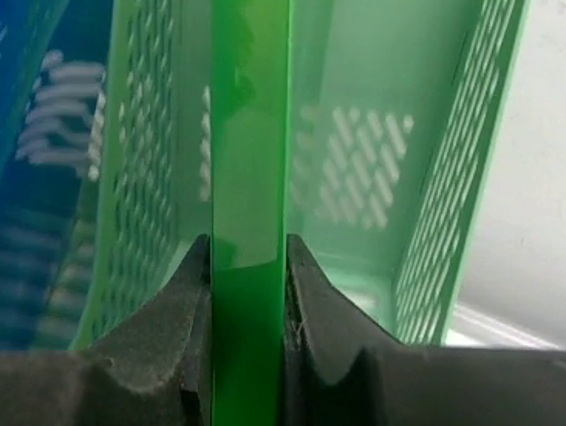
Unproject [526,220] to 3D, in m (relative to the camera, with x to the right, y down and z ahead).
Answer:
(0.167, 0.004, 0.428)

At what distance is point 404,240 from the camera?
37.6cm

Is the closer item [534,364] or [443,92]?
[534,364]

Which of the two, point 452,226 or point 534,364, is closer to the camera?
point 534,364

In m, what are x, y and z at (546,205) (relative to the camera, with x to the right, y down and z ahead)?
(0.176, -0.006, 0.417)

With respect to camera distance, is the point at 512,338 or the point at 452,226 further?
the point at 512,338

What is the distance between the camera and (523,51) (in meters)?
0.370

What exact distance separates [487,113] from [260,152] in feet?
0.605

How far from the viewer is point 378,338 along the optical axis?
89 millimetres

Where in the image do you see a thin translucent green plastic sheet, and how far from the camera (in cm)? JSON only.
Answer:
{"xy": [251, 13], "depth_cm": 9.3}

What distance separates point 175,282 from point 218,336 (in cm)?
1.3

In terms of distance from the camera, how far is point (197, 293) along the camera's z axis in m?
0.106

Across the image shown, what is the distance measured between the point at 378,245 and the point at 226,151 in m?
0.299

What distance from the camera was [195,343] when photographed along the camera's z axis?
8.6 centimetres

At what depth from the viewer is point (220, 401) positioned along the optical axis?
4.34 inches

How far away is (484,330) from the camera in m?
0.443

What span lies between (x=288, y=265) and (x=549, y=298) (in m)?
0.382

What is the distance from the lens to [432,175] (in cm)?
33.6
